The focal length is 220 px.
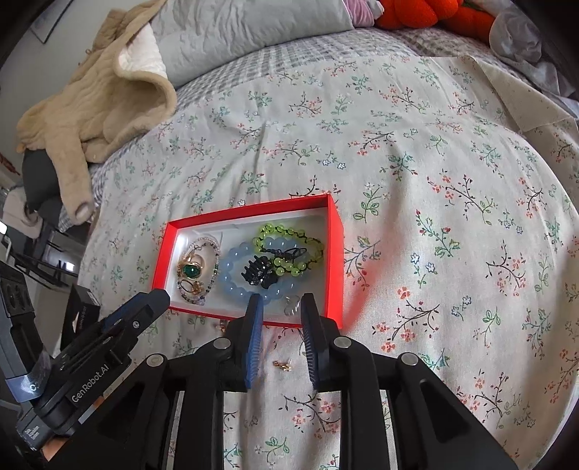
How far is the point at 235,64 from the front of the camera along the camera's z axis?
463 mm

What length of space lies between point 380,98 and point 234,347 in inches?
14.83

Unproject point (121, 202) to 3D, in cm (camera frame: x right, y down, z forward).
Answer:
(-40.2, -10.6, 43.9)

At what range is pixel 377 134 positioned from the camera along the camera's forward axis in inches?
9.09

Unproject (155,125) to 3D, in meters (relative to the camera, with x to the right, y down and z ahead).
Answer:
(-0.298, -0.278, 0.399)

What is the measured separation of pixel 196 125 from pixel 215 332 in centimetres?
38.9

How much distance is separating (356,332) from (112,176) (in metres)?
0.734

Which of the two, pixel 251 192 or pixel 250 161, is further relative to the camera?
pixel 250 161

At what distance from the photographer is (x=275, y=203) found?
0.570 ft

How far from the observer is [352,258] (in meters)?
0.194

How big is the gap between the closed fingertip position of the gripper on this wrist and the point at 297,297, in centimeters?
2.9

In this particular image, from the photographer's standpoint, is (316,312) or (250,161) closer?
(316,312)

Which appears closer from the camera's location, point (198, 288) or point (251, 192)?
point (198, 288)

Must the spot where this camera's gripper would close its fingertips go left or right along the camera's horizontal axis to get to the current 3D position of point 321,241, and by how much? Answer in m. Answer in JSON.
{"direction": "right", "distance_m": 0.027}

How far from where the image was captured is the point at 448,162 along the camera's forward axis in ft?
0.603

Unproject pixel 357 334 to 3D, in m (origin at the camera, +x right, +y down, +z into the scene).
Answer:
(0.060, 0.073, 0.163)

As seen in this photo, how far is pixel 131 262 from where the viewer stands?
313 millimetres

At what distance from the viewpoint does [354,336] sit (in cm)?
16.3

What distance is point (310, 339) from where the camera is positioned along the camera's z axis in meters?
0.085

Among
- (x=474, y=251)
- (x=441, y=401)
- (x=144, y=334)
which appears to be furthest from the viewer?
(x=144, y=334)

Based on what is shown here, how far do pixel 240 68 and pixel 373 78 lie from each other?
0.336 m

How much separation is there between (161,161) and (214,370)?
0.511 metres

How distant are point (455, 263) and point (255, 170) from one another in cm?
25.0

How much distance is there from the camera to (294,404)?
0.511 feet

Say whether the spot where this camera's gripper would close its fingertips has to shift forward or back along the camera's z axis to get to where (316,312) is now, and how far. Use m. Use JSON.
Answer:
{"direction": "back", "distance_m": 0.027}

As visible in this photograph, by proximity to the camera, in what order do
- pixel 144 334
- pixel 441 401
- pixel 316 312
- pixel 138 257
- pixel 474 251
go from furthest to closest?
1. pixel 138 257
2. pixel 144 334
3. pixel 474 251
4. pixel 316 312
5. pixel 441 401

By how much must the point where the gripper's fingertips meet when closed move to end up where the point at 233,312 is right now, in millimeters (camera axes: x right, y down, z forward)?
(-41, 17, 41)
